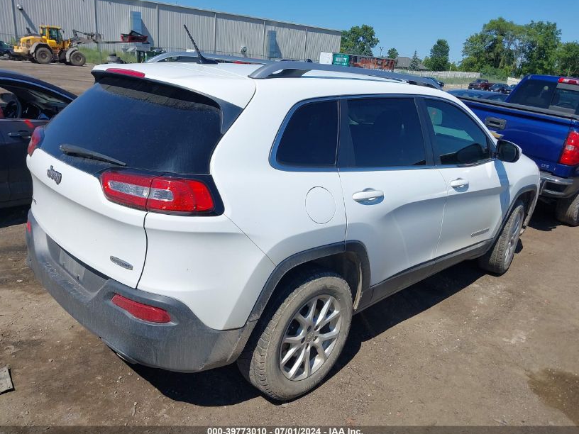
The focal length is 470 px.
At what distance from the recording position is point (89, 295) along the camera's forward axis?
2450 millimetres

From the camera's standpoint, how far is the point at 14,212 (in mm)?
5434

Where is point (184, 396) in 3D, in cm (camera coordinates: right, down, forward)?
(-63, 108, 285)

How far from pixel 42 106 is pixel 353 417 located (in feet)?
16.0

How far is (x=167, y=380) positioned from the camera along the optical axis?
2.97 metres

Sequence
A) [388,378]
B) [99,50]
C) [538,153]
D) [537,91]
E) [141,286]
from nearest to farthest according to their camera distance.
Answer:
[141,286], [388,378], [538,153], [537,91], [99,50]

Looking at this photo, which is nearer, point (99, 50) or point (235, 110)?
point (235, 110)

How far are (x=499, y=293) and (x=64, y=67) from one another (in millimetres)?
34950

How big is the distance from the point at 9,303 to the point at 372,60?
35.7 meters

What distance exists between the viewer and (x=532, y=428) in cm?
286

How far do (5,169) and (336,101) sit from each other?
3.66 m

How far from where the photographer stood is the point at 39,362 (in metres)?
3.00

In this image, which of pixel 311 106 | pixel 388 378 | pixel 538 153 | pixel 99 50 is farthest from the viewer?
pixel 99 50

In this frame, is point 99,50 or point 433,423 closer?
point 433,423

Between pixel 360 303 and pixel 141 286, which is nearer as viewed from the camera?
pixel 141 286

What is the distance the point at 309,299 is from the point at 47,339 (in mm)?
1880

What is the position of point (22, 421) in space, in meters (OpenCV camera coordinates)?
(-1.43, 1.09, 2.53)

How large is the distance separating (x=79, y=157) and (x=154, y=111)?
47 cm

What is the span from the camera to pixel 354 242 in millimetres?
2783

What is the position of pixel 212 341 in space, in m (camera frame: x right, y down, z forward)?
(-0.38, 0.61, 2.31)

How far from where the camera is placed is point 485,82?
4849cm

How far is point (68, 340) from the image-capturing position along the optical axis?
323 cm

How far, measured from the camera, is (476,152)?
13.3 ft
